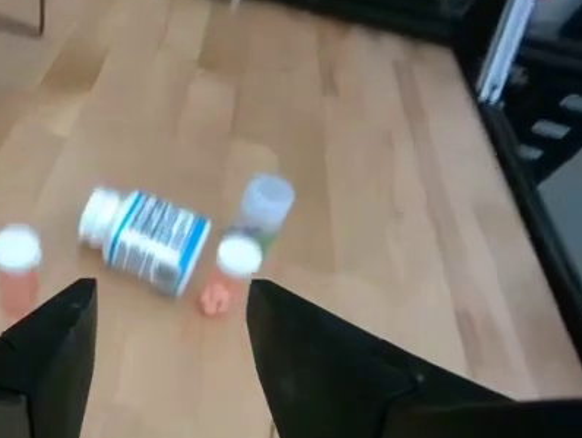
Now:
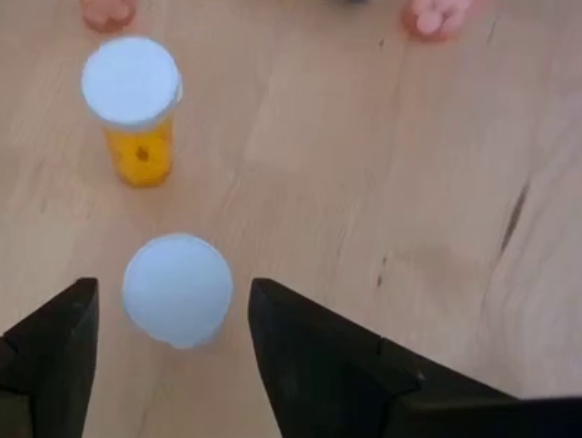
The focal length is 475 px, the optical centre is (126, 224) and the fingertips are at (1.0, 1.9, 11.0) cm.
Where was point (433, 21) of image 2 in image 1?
[213, 307]
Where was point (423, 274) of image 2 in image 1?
out of view
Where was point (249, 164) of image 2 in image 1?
[116, 407]
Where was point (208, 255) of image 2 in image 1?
out of view
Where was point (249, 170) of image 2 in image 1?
[117, 410]
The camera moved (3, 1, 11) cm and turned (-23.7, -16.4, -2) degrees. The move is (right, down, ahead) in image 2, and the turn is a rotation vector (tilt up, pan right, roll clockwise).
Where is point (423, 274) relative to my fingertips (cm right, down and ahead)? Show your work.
In image 1: out of view, so can't triangulate
Estimated depth ≈ 16.6 cm
Right of the camera = (x − centre x) × depth / focal length = (423 − 126) × 16.6 / 475 = 10.4 cm
Down from the camera = (y − centre y) × depth / focal length = (274 − 224) × 16.6 / 475 = 1.7 cm
From the fingertips = (right, down, depth) − fingertips = (10.4, 1.7, 16.6) − (1.0, 1.9, 11.0) = (9.4, -0.2, 5.6) cm
Is that point where the fingertips would close? no
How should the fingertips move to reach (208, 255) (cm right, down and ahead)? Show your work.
In image 1: out of view, so can't triangulate
Estimated depth ≈ 11.2 cm
Right of the camera = (x − centre x) × depth / focal length = (208 − 126) × 11.2 / 475 = 1.9 cm
Down from the camera = (y − centre y) × depth / focal length = (255 − 224) × 11.2 / 475 = 0.7 cm
From the fingertips = (right, down, depth) − fingertips = (1.9, 0.7, 11.2) − (1.0, 1.9, 11.0) = (0.9, -1.2, 0.2) cm
Is that point where the fingertips would close? maybe
